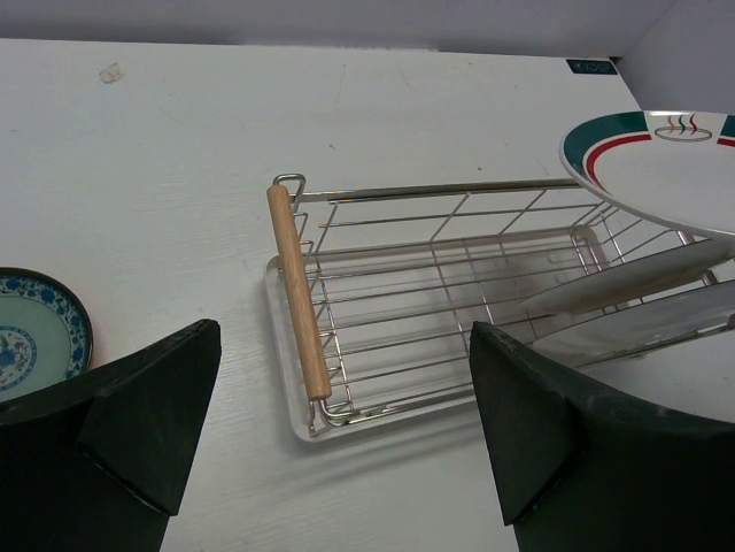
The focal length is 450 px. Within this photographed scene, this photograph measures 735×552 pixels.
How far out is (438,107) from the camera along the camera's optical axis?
64.0 cm

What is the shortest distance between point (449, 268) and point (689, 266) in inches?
9.39

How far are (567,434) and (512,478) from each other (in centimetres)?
3.5

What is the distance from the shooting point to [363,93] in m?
0.610

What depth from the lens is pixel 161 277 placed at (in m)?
0.437

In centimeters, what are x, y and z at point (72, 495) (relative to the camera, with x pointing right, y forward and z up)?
(-4.8, 7.5, -3.6)

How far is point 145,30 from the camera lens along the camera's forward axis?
54.8 cm

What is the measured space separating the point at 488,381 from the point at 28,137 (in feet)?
1.737

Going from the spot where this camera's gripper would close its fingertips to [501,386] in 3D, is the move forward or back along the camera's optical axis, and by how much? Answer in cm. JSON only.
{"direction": "back", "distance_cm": 3.6}

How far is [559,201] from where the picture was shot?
63.2cm

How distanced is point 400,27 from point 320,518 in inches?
25.14

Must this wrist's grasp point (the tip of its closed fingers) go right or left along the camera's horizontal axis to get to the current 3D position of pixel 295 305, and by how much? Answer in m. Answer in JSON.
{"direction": "left", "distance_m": 0.033}

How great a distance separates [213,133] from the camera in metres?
0.519

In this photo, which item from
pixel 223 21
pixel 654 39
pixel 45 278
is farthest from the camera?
pixel 654 39

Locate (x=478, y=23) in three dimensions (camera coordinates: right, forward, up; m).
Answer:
(0.183, 0.686, 0.394)

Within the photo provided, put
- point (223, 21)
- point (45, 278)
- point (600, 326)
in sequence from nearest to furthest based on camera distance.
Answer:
point (600, 326)
point (45, 278)
point (223, 21)

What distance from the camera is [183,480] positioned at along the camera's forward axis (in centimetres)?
12.1

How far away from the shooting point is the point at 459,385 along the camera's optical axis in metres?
0.452

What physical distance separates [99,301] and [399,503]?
333 millimetres

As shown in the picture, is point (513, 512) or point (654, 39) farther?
point (654, 39)

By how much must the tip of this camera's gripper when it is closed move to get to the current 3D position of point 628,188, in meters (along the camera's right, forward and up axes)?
(0.192, 0.159, 0.081)

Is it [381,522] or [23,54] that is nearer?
[381,522]

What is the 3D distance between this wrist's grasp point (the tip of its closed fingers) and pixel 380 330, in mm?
325

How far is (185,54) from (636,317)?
1.858 ft

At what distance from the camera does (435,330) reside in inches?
19.26

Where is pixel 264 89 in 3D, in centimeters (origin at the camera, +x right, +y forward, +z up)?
(-11.9, 56.7, 24.1)

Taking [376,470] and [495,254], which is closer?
[376,470]
